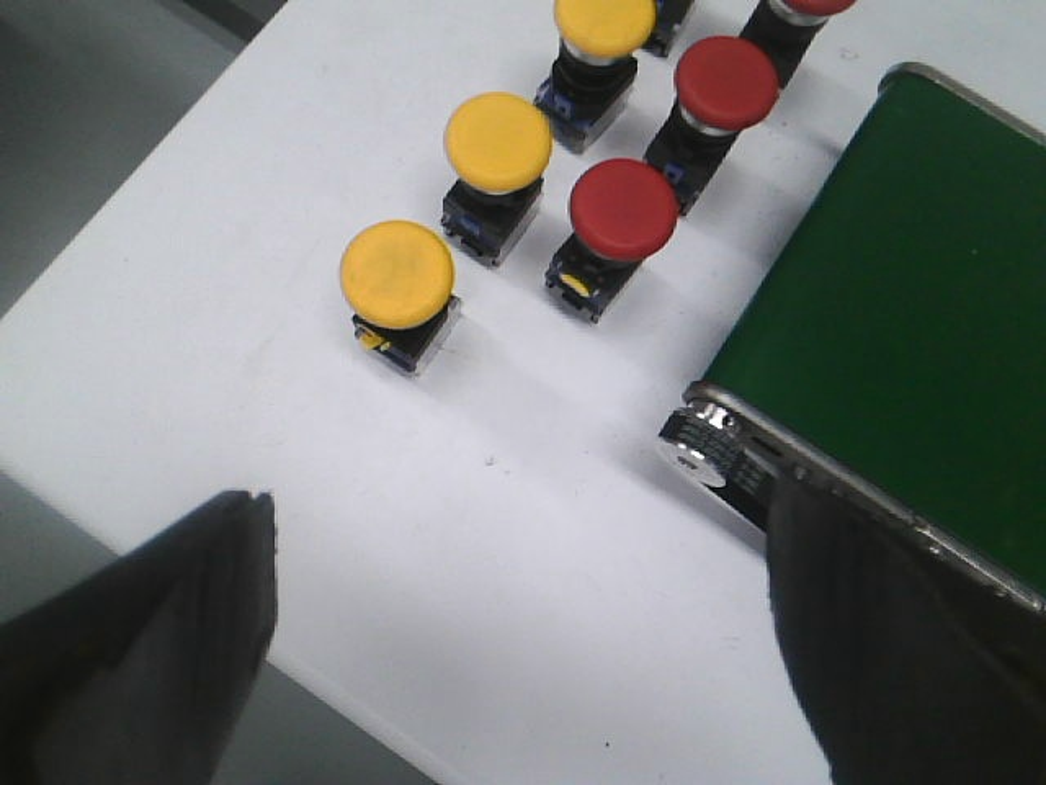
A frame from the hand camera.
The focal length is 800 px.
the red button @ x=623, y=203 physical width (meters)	0.038
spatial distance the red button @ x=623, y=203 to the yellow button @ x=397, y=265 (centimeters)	8.2
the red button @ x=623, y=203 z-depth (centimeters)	28.3
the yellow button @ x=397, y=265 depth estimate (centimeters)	27.1
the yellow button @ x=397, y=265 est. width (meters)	0.037
